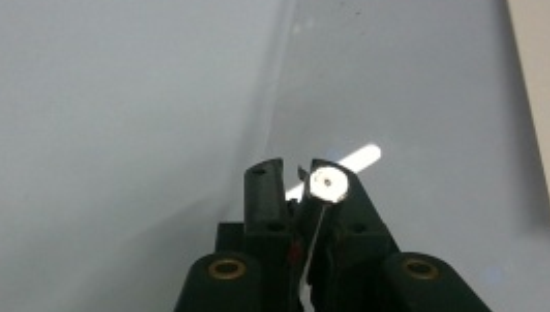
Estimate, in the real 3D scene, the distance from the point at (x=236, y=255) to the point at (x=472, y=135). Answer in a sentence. My estimate is 113mm.
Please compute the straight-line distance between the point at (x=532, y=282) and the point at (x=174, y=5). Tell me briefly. Approximately 156mm.
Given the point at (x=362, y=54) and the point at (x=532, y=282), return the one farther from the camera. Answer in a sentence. The point at (x=362, y=54) lies farther out.
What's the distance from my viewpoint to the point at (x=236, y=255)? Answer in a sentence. That's 77mm.
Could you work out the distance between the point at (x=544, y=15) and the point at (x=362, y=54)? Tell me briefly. roughly 79mm
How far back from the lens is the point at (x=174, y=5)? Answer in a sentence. I'd say 181mm.
